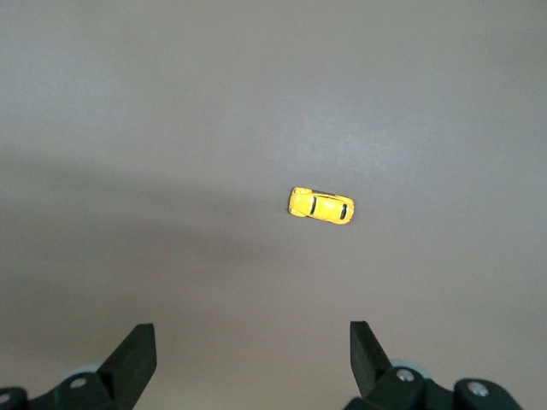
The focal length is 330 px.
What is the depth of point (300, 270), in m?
0.58
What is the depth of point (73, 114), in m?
0.56
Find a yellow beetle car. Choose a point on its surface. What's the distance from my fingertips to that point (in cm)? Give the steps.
Where the fingertips would meet: at (253, 326), depth ≈ 16.4 cm
Yellow beetle car: at (327, 207), depth ≈ 51.9 cm
Ahead = object depth − fingertip depth = 51.9 − 16.4 = 35.5 cm
Right of the fingertips ≈ 9.3 cm
Down from the fingertips ≈ -5.9 cm
Straight-line distance = √(ahead² + right² + down²) = √(35.5² + 9.3² + (-5.9)²) = 37.2 cm
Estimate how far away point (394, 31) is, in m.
0.53
